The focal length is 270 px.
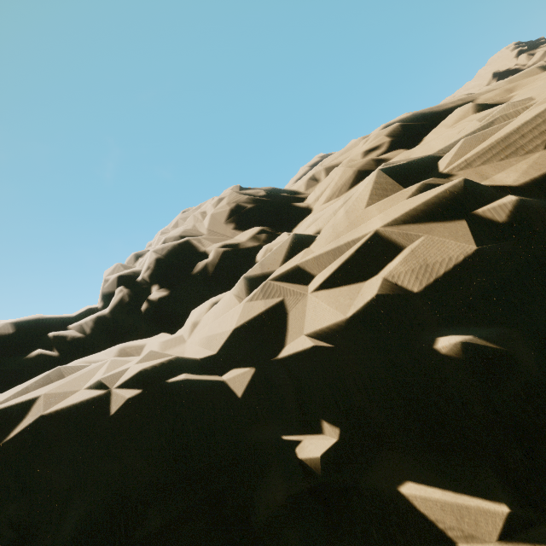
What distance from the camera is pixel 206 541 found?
11.1 feet

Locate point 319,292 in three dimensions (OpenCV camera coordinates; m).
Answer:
(0.63, 0.26, 3.70)

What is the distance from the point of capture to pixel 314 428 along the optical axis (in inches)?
133

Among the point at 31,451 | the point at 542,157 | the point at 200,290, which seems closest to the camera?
the point at 542,157

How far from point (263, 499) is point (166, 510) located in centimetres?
111

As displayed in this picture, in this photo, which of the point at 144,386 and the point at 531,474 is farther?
the point at 144,386

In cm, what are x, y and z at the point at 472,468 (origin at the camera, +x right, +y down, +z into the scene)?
(186, 183, 254)

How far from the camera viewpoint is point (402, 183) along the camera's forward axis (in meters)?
4.03

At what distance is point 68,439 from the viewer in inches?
131

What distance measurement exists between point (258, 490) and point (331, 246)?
3.28m

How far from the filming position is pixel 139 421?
134 inches

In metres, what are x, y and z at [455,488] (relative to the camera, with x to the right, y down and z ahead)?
(1.67, 1.97, 2.50)

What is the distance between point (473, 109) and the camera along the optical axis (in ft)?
27.8

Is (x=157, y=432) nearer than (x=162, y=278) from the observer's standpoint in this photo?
Yes

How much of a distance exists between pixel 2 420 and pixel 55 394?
630mm

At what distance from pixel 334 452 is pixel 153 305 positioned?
25.7 feet

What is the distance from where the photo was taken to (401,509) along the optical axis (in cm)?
262

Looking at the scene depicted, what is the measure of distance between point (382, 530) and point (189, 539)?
2.39m

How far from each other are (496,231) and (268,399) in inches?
136

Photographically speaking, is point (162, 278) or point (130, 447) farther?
point (162, 278)

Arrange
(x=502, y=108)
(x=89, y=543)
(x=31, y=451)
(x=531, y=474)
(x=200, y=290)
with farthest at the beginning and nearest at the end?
(x=200, y=290) → (x=502, y=108) → (x=31, y=451) → (x=89, y=543) → (x=531, y=474)

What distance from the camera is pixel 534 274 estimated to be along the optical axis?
258 centimetres

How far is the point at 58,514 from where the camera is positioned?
10.0ft
